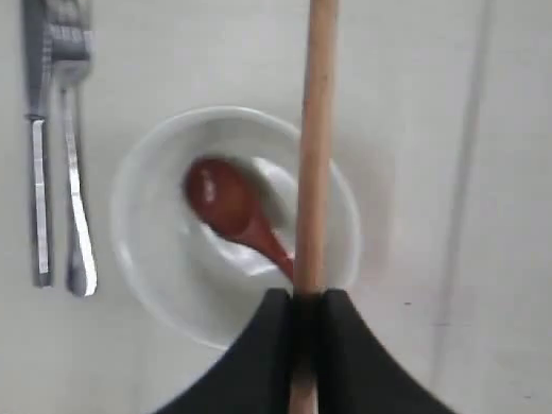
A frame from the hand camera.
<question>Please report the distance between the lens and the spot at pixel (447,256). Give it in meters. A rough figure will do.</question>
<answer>Looks like 0.29 meters.</answer>
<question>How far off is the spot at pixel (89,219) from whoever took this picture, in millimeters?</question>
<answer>Its depth is about 339 millimeters.</answer>
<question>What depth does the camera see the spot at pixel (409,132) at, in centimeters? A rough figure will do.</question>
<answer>The depth is 29 centimeters.</answer>
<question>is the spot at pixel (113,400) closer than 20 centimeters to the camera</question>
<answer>Nope</answer>
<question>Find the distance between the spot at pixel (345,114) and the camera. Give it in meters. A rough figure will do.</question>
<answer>The camera is 0.29 meters from the spot at pixel (345,114).</answer>
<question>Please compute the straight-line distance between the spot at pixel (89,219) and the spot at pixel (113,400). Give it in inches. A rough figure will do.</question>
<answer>About 5 inches, straight-line.</answer>
